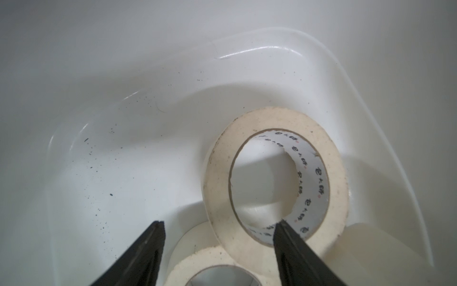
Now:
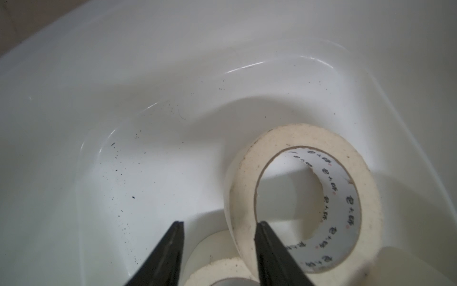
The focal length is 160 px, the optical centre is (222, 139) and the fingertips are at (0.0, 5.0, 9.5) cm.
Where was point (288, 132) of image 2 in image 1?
[254, 118]
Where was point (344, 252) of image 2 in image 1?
[318, 220]
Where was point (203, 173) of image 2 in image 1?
[183, 165]
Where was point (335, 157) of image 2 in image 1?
[300, 134]
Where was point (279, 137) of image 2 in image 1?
[245, 124]
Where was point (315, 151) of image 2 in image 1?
[281, 131]
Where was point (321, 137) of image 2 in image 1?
[285, 117]
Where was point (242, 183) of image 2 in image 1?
[214, 177]
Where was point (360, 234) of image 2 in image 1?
[330, 201]
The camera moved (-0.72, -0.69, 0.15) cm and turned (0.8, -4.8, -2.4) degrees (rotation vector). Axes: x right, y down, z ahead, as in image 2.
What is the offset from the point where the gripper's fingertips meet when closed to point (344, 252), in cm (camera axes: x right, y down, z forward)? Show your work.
Same point in image 1: (318, 220)
Lens distortion: small, but non-square pixels can throw off triangulation
Estimated depth ≈ 11.1 cm
Right of the camera ≈ 8.5 cm
Down from the camera ≈ 7.4 cm
From the fingertips = (right, down, depth) - fingertips = (8.5, 7.4, 11.1) - (0.0, 5.0, 9.5) = (8.5, 2.4, 1.6) cm
Between the fingers? no
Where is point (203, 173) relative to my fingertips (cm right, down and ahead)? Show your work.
Same point in image 1: (183, 165)
Lens distortion: small
With the camera's turn undone = (183, 165) rotated by (-0.8, 4.8, 2.4) degrees = (196, 165)
Parallax in y = 165 - 173 = -8 px, too small to triangulate
Estimated depth ≈ 16.6 cm
Right of the camera ≈ -1.9 cm
Down from the camera ≈ 3.3 cm
From the fingertips = (right, down, depth) - fingertips = (-1.9, 3.3, 16.6) - (0.0, 5.0, 9.5) = (-1.9, -1.7, 7.1) cm
Between the fingers? no
